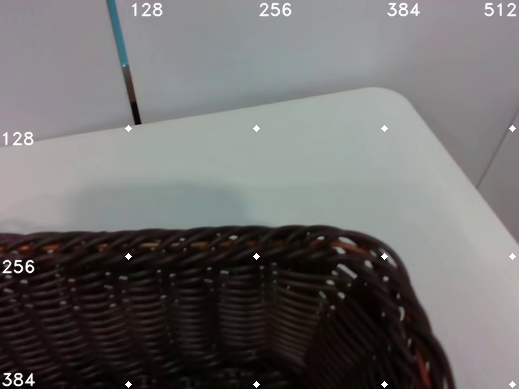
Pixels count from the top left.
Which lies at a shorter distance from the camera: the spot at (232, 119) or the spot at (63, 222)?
spot at (63, 222)

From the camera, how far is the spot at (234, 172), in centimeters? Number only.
46.9

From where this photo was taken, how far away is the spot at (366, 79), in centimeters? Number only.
57.1

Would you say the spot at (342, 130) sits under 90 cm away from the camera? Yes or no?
yes

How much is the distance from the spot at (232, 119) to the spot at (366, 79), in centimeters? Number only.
17.0

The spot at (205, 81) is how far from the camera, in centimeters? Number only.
53.0

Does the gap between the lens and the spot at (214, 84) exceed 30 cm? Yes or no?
yes

